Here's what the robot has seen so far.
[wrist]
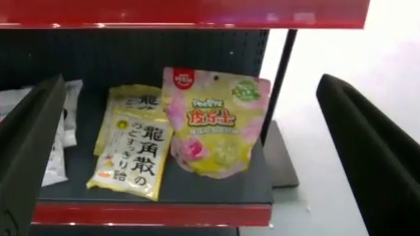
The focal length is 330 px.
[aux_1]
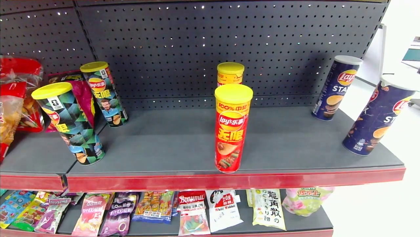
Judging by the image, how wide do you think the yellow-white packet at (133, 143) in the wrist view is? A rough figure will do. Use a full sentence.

The physical width of the yellow-white packet at (133, 143) in the wrist view comes out to 114 millimeters.

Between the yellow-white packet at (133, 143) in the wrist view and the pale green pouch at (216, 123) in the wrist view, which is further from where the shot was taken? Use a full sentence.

Given the pale green pouch at (216, 123) in the wrist view and the yellow-white packet at (133, 143) in the wrist view, the farther one from the lens is the yellow-white packet.

